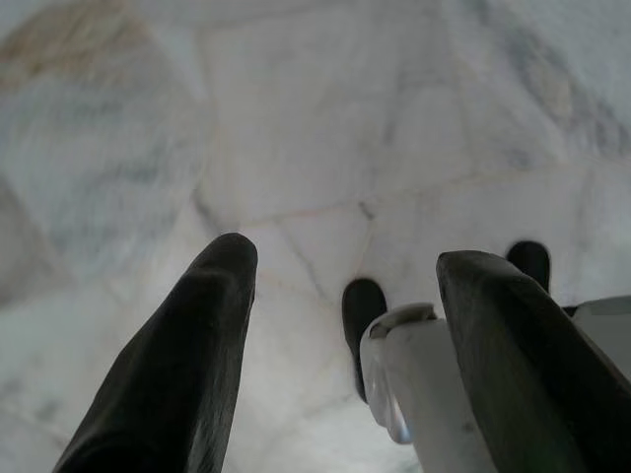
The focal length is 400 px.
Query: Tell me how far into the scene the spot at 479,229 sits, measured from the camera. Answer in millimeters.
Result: 635
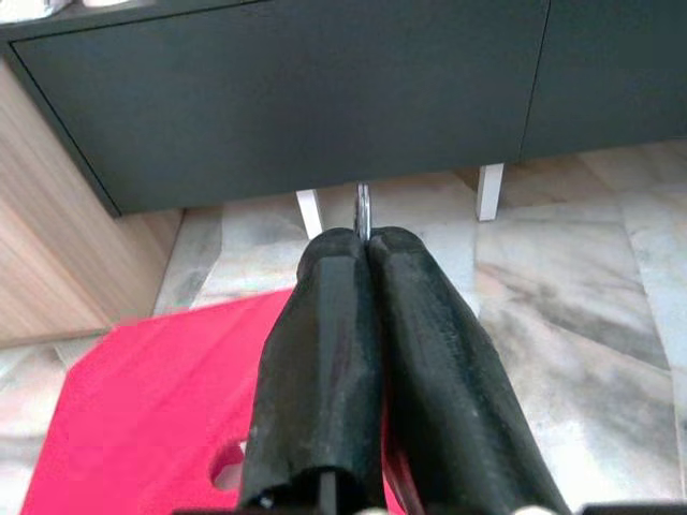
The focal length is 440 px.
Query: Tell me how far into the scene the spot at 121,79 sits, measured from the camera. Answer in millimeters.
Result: 654
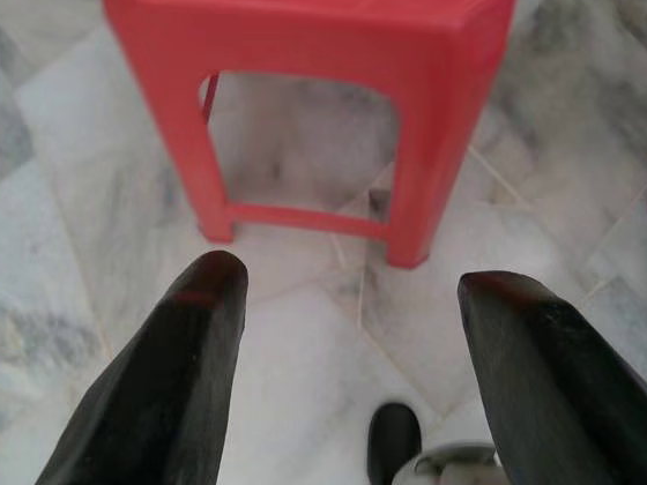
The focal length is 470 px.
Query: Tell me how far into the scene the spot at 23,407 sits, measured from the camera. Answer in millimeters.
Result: 650
